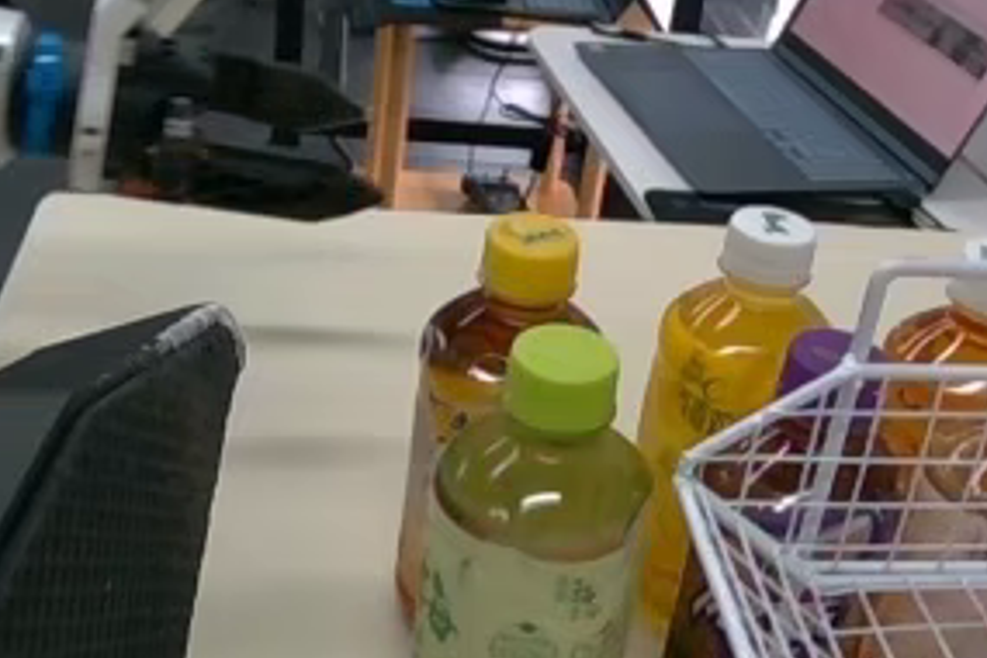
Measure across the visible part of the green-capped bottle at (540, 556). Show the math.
True size ≈ 6.1 cm
Opposite edges: (422, 537), (634, 572)
Apparent size = sqrt((634 - 422)^2 + (572 - 537)^2) = 215 px
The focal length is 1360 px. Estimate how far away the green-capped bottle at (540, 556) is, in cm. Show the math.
Depth = focal length * true size / apparent size = 1360 * 6.1 / 215 = 38.6 cm
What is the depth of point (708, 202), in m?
1.114
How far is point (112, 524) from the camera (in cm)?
7.8
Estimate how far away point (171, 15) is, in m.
0.510
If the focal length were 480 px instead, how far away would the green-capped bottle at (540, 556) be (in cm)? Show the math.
Depth = focal length * true size / apparent size = 480 * 6.1 / 215 = 13.6 cm
